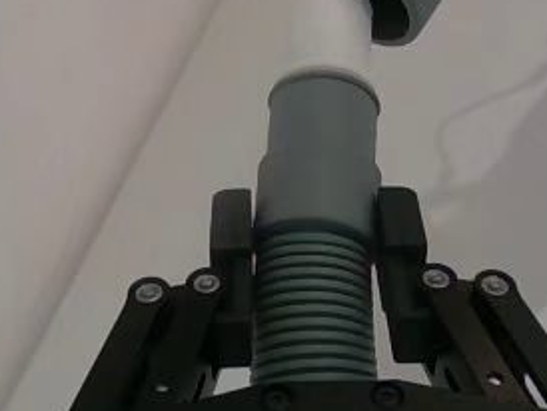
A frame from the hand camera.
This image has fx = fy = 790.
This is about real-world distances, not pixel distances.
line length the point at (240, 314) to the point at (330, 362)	0.018 m.
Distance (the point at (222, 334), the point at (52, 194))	0.331 m.
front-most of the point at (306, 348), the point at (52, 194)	The point at (306, 348).
